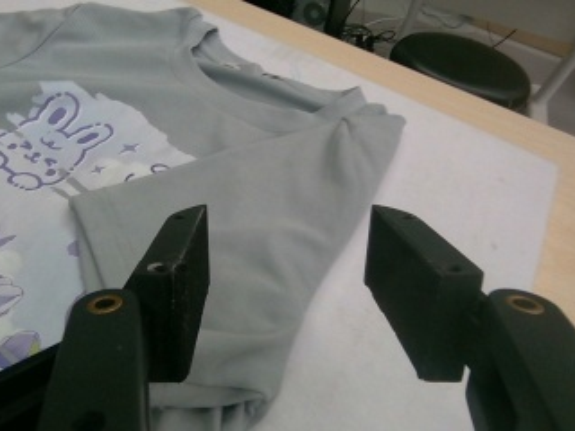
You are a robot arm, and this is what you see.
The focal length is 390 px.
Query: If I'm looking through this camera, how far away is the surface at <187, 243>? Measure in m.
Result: 0.084 m.
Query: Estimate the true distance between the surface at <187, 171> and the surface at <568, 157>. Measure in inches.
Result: 11.9 in.
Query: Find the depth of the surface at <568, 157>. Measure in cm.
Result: 33.2 cm.
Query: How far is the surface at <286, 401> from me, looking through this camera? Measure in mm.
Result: 164 mm.
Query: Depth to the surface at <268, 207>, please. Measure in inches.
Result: 8.7 in.
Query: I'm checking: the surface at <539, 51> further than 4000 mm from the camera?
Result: No.
